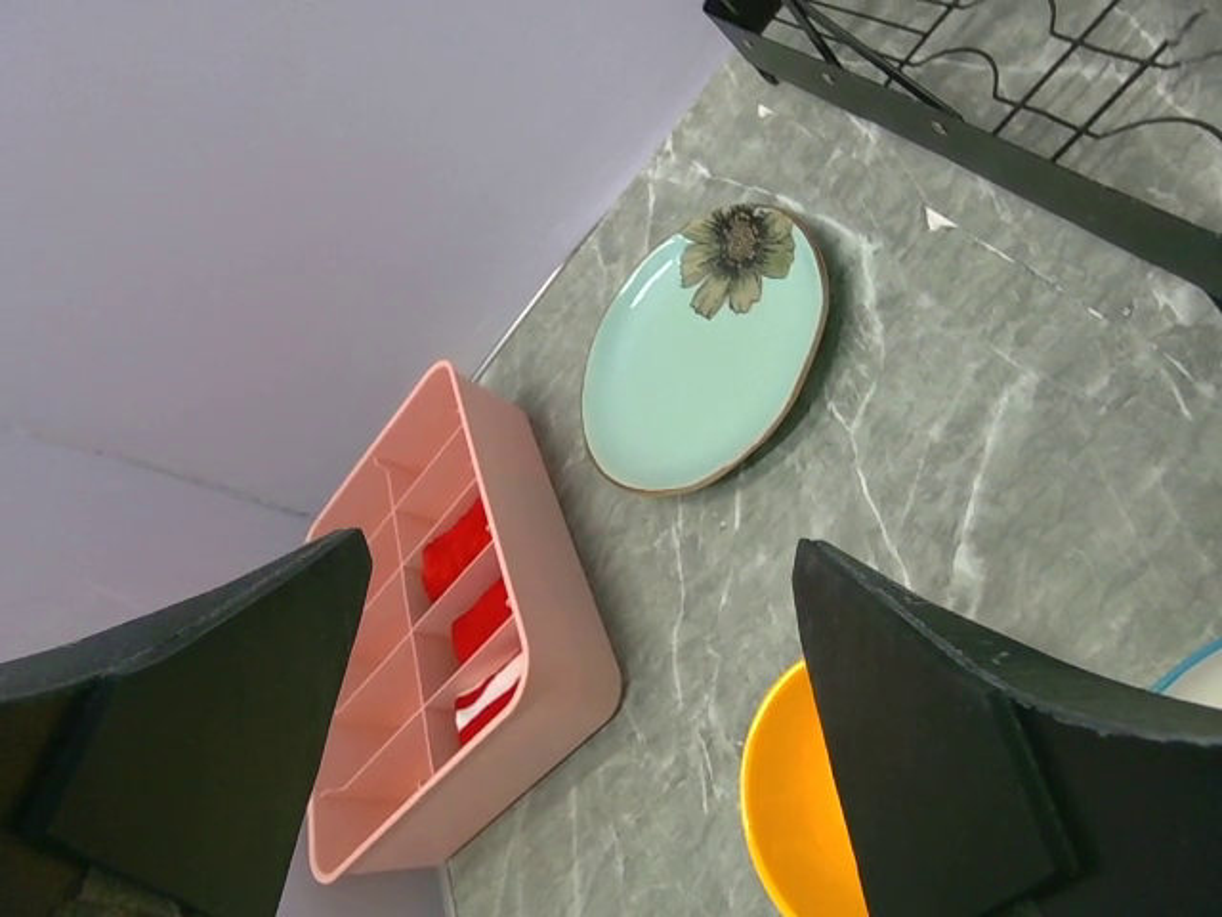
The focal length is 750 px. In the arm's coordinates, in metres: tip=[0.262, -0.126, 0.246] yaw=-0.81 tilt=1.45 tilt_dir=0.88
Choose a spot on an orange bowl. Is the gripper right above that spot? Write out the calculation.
Orange bowl: at (795, 830)
Spot straight below the gripper: (1003, 725)
Gap right in the image ~ -0.074 m
Gap up in the image ~ -0.037 m
Image right, in the arm's axes = (cos(yaw), sin(yaw)) = (cos(-0.81), sin(-0.81)) = (0.689, -0.724)
Image up, in the arm's axes = (-sin(yaw), cos(yaw)) = (0.724, 0.689)
Move = gap right * image right + gap up * image up = -0.074 * (0.689, -0.724) + (-0.037) * (0.724, 0.689) = (-0.078, 0.028) m
Target = tip + move = (0.262, -0.126) + (-0.078, 0.028) = (0.184, -0.098) m
Distance to move = sqrt((-0.078)**2 + 0.028**2) = 0.083 m
Lined up (within 0.02 m)? 0.083 >= 0.02, so no
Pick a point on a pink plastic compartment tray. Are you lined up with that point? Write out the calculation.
Pink plastic compartment tray: at (422, 791)
Spot straight below the gripper: (1003, 725)
Gap right in the image ~ -0.288 m
Gap up in the image ~ -0.012 m
Image right, in the arm's axes = (cos(yaw), sin(yaw)) = (cos(-0.81), sin(-0.81)) = (0.689, -0.724)
Image up, in the arm's axes = (-sin(yaw), cos(yaw)) = (0.724, 0.689)
Move = gap right * image right + gap up * image up = -0.288 * (0.689, -0.724) + (-0.012) * (0.724, 0.689) = (-0.207, 0.200) m
Target = tip + move = (0.262, -0.126) + (-0.207, 0.200) = (0.055, 0.074) m
Distance to move = sqrt((-0.207)**2 + 0.200**2) = 0.288 m
Lined up (within 0.02 m)? 0.288 >= 0.02, so no
